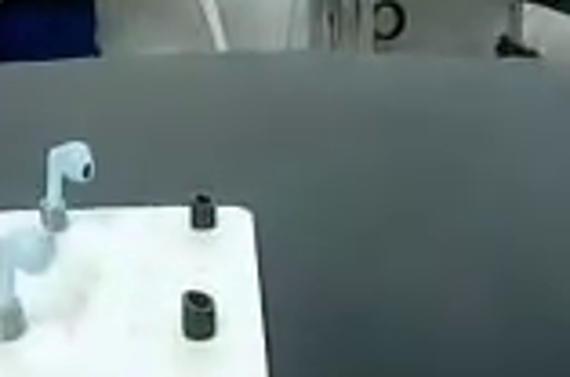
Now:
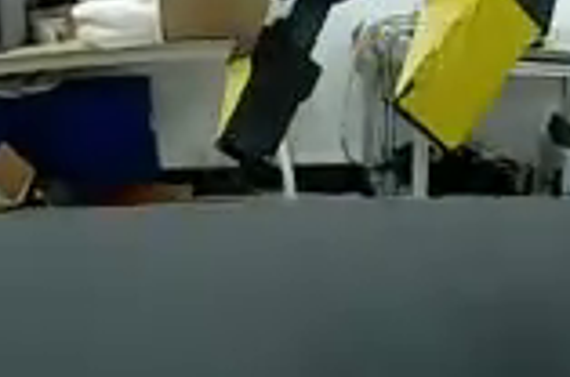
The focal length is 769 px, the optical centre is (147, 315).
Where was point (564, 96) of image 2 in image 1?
[512, 18]
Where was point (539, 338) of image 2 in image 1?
[464, 146]
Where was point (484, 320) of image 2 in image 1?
[408, 132]
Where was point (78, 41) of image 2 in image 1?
out of view
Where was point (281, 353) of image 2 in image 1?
[195, 151]
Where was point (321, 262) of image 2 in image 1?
[243, 91]
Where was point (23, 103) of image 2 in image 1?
out of view
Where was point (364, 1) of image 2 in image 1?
out of view
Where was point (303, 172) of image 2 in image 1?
hidden
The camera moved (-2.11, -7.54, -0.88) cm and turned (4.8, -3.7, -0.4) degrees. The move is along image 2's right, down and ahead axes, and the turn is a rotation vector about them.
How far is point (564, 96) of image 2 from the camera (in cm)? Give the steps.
In image 1: (512, 18)
Lens distortion: too large to triangulate
Estimated depth ~ 275.1 cm
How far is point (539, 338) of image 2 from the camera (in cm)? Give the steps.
In image 1: (464, 146)
Lens distortion: too large to triangulate
Estimated depth ~ 40.7 cm
